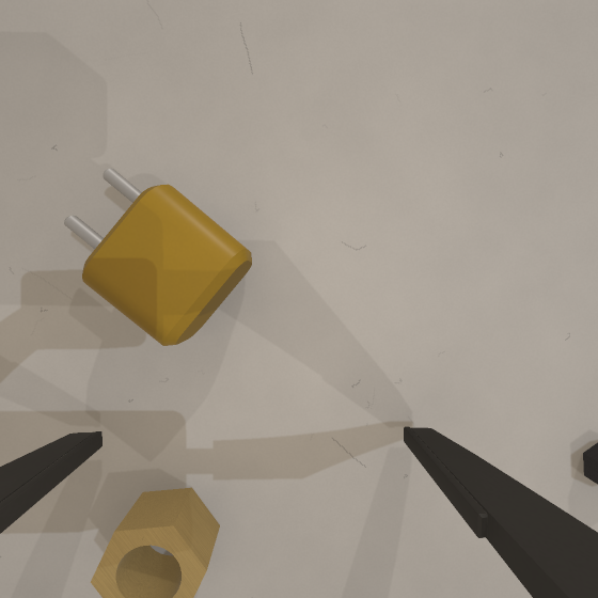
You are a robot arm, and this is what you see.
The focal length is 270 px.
How far is the fingertip position from the plug? (Unit: meters) Tell me briefly.

0.067 m from the fingertips.

Which way to the nut located at (169, 530) from the tool tip, left or right? Answer in a sentence.

I'd say left.

How far left or right should I steer the arm to line up with the spot at (90, 21)? (Unit: meters) Tell me briefly.

For the spot at (90, 21): 0.058 m left.

